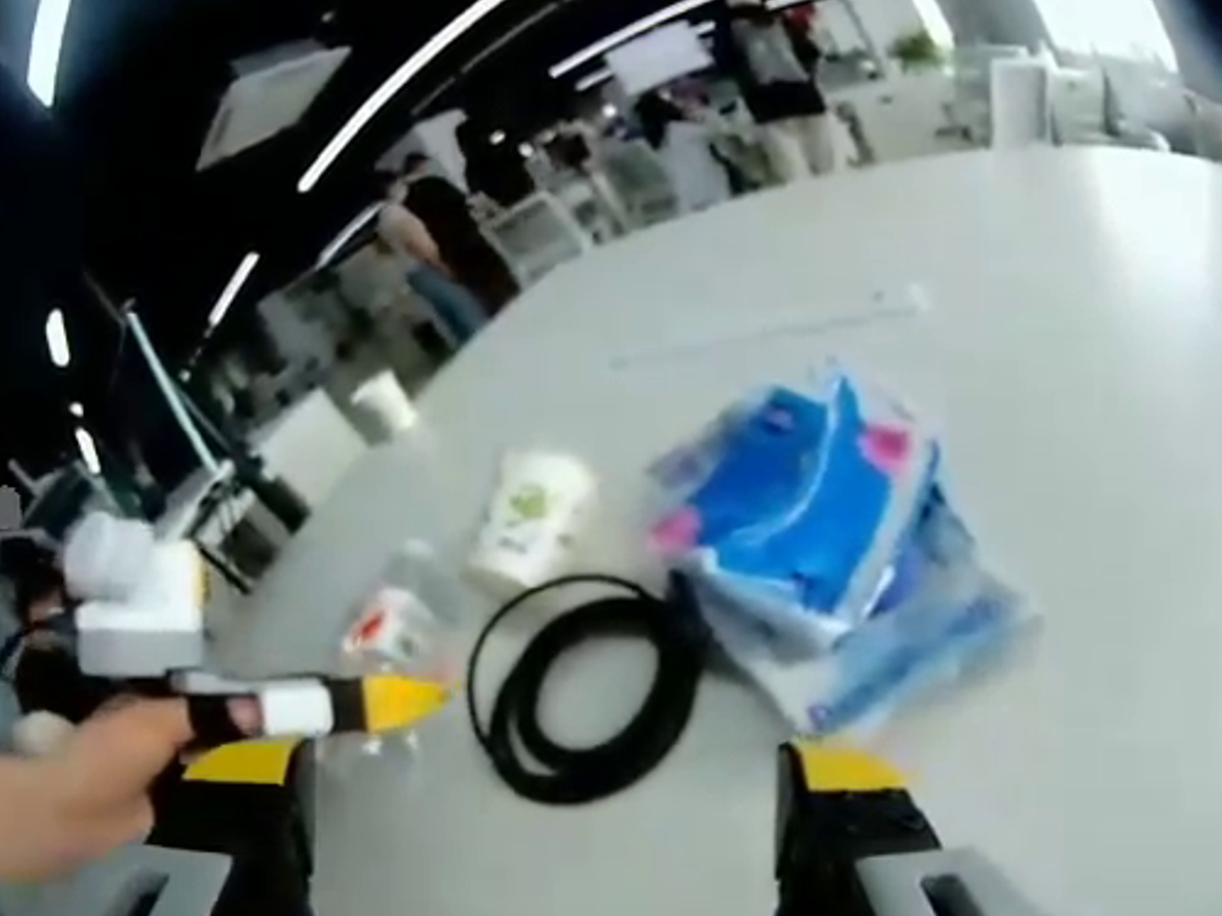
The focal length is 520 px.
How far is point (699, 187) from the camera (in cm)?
230.9
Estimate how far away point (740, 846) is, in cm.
15.0
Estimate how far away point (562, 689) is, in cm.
25.1
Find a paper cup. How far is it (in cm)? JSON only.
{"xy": [544, 495], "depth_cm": 29.0}
